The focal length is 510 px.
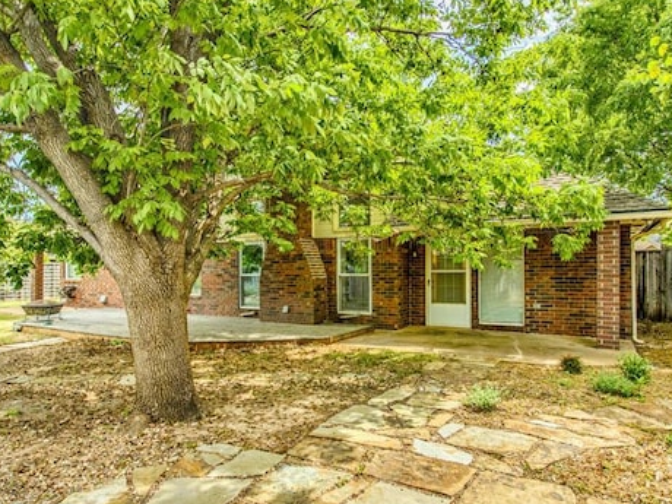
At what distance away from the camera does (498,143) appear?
21.2 ft

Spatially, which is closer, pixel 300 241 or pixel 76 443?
pixel 76 443

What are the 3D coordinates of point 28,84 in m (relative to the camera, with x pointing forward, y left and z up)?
(3.17, 1.94, 1.06)

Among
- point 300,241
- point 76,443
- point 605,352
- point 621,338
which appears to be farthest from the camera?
point 300,241

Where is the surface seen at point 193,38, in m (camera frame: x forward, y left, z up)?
(4.91, 1.37, 2.04)

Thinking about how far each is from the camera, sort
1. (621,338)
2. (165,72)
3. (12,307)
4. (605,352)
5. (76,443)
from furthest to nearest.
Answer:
(12,307)
(621,338)
(605,352)
(76,443)
(165,72)

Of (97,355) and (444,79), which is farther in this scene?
(97,355)

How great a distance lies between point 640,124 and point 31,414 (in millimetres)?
10512

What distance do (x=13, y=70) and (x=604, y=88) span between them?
421 inches

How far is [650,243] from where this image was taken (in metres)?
14.3

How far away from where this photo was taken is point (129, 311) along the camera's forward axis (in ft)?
15.2

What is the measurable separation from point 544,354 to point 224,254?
18.6 ft

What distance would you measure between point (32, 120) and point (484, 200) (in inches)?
170

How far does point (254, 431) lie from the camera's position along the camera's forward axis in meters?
4.58

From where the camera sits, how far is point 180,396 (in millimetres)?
4786

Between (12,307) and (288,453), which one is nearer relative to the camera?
(288,453)

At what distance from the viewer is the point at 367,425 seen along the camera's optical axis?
15.3 ft

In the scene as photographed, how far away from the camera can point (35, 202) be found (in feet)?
22.3

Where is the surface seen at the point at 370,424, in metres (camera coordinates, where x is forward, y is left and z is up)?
(4.71, -0.31, -1.60)

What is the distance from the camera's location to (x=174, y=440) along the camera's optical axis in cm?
431

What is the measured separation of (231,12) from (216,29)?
0.17 metres

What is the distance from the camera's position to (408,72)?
6.34 m

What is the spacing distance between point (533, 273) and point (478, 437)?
682cm
